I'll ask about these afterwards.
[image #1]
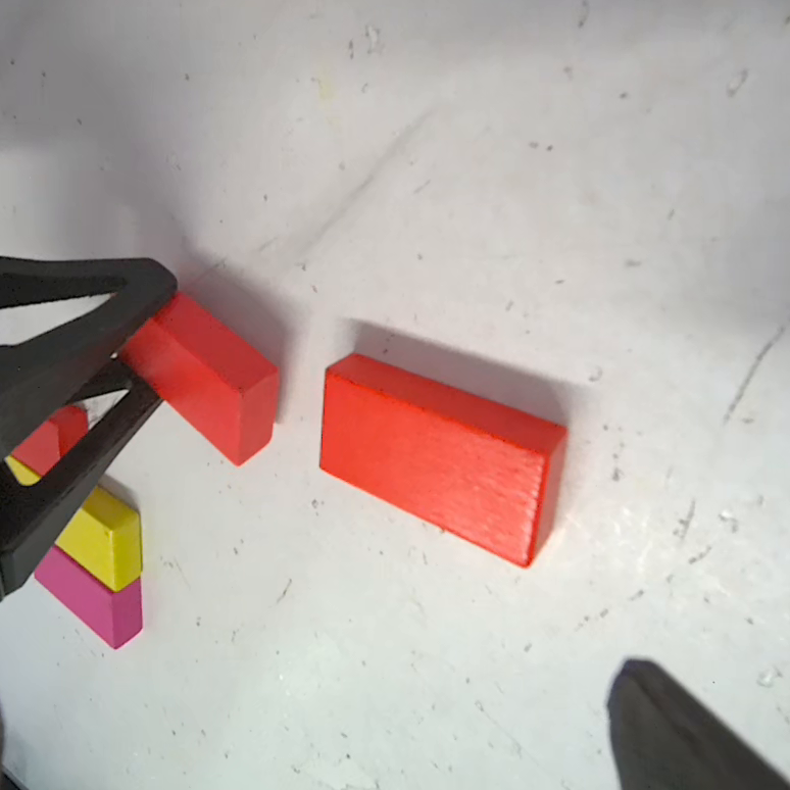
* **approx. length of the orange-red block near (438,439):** 5.9 cm
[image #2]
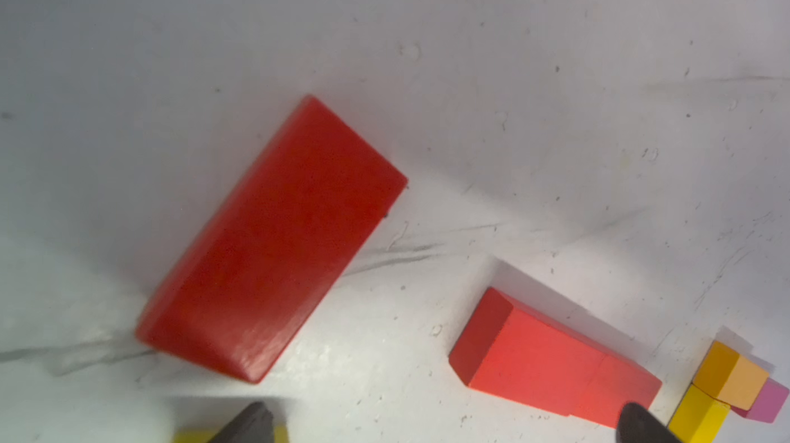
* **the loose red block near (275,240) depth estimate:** 8.5 cm
